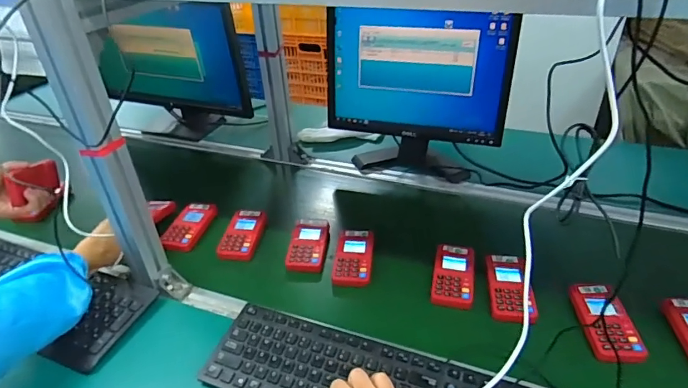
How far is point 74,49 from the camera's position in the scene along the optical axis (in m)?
0.516

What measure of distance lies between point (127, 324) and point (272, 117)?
52.4 centimetres

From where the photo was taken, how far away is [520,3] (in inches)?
29.93

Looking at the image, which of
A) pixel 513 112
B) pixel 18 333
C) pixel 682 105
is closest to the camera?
pixel 18 333

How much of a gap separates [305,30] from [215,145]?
2.814 ft

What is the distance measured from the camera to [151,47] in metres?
1.040

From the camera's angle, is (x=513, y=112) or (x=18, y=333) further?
(x=513, y=112)

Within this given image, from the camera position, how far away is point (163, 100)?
115.7 centimetres

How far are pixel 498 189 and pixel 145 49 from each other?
84.7 centimetres

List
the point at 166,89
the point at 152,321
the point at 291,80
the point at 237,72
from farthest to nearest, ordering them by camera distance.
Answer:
1. the point at 291,80
2. the point at 166,89
3. the point at 237,72
4. the point at 152,321

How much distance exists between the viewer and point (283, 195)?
1.072m

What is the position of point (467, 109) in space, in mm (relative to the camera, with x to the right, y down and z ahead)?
(246, -167, 885)

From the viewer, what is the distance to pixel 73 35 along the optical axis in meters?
0.508

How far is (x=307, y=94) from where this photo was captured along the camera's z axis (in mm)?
1941

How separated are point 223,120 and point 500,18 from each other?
0.773 metres

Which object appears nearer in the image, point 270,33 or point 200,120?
point 270,33

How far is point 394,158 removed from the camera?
100.7 cm

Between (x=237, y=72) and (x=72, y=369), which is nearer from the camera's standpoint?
(x=72, y=369)

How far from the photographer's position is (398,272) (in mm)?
845

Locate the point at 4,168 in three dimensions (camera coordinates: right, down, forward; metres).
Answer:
(-0.587, -0.044, 0.770)

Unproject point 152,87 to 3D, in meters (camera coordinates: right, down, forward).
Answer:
(-0.479, -0.266, 1.113)

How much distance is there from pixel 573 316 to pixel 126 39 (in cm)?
105.2

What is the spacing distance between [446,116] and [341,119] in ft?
0.731
